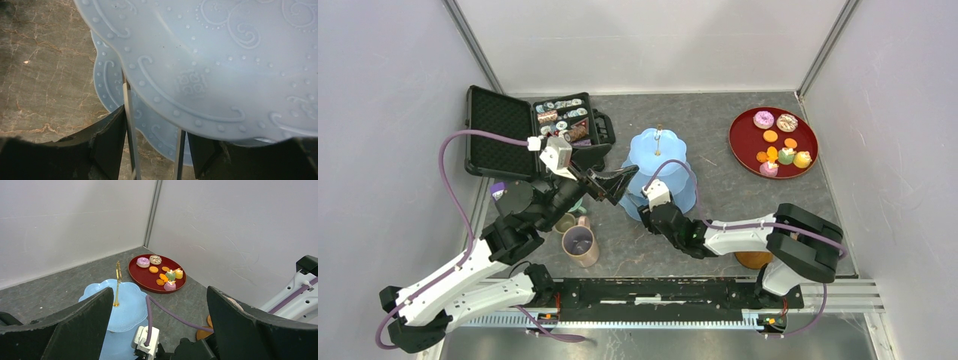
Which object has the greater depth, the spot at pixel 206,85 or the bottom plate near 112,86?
The bottom plate near 112,86.

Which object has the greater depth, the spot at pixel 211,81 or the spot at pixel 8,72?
The spot at pixel 8,72.

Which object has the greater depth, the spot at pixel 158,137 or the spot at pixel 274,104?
The spot at pixel 158,137.

